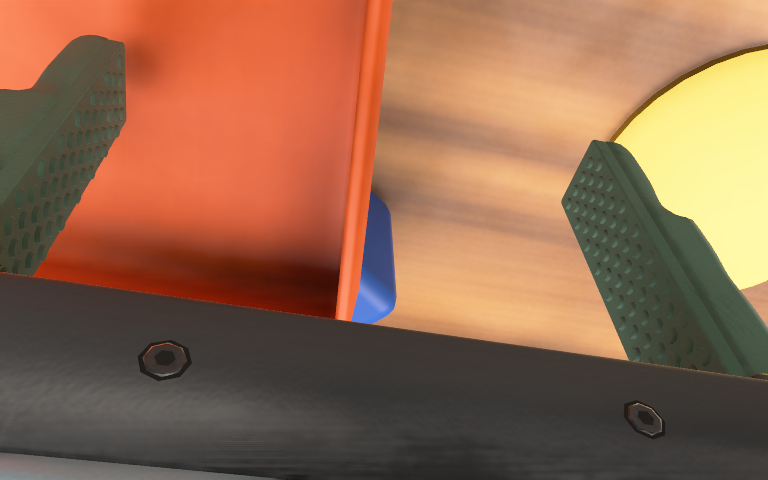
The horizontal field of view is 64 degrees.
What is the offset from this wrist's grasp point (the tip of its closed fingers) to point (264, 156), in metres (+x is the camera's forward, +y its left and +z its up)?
(0.006, 0.026, -0.006)

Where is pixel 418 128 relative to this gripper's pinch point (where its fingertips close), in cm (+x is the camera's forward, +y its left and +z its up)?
(6.0, -1.6, 1.1)

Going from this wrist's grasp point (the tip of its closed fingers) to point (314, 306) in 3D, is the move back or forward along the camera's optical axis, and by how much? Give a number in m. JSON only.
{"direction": "forward", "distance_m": 0.020}

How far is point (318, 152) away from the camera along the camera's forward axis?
0.507 feet

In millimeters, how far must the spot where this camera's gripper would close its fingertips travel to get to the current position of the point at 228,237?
49

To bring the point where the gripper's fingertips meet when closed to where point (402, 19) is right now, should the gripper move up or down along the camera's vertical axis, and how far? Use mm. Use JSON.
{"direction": "up", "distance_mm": 40}

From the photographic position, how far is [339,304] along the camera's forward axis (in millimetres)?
144

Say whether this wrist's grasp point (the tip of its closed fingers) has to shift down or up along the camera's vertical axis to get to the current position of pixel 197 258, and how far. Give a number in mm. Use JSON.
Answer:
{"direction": "down", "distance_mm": 32}

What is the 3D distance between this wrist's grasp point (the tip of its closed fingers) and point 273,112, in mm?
23

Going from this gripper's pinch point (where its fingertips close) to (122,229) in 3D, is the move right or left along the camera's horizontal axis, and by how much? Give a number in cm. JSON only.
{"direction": "left", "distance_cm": 6.7}

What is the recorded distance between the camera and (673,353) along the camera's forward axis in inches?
4.34

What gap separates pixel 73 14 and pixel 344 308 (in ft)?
0.306

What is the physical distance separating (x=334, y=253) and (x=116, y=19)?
77 millimetres

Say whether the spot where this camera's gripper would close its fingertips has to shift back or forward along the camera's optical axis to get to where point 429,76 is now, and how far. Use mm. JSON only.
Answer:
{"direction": "forward", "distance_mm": 49}

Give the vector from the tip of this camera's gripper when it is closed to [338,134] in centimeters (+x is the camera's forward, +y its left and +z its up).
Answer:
(0.2, 0.7, -0.1)

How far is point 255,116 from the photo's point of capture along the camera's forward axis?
0.152m

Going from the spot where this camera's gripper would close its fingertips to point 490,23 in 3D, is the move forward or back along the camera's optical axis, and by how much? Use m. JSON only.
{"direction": "forward", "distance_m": 0.038}

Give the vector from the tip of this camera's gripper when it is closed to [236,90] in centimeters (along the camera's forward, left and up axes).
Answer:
(-0.1, 3.1, 0.9)

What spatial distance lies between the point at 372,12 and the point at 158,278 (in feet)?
0.328

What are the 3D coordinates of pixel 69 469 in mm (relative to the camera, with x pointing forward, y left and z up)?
(48, 25, -18)
